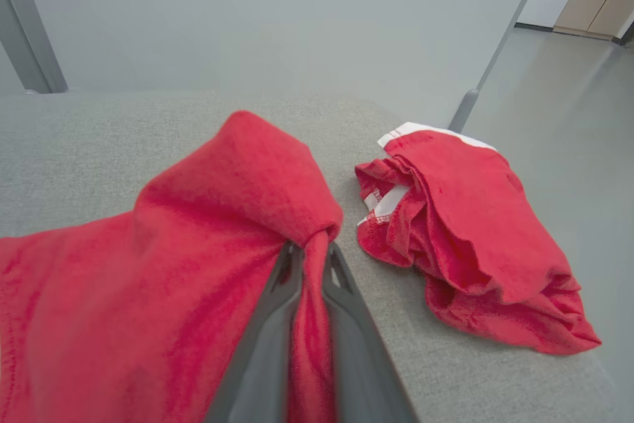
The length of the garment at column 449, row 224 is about 7 inches.
